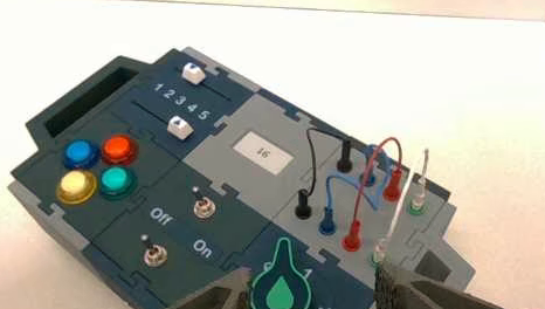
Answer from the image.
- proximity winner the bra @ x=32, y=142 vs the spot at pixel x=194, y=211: Not found
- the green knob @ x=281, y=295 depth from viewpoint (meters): 0.339
